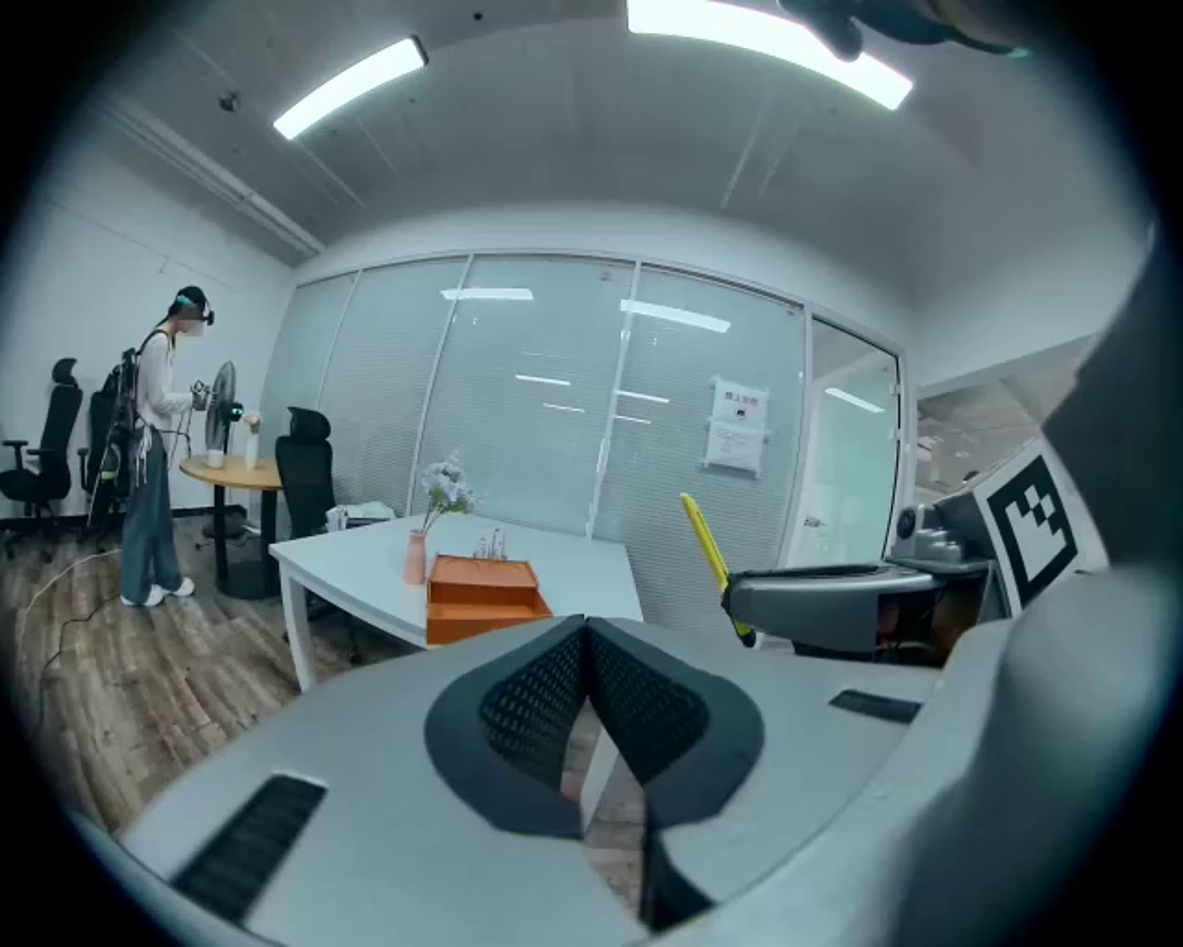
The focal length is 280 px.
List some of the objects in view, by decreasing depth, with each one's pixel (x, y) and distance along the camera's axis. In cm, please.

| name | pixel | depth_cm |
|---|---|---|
| white paper sign | [734, 404] | 145.9 |
| white paper sign | [729, 444] | 145.9 |
| white flower bouquet | [444, 483] | 61.0 |
| pink vase | [414, 555] | 60.6 |
| orange box | [466, 598] | 56.8 |

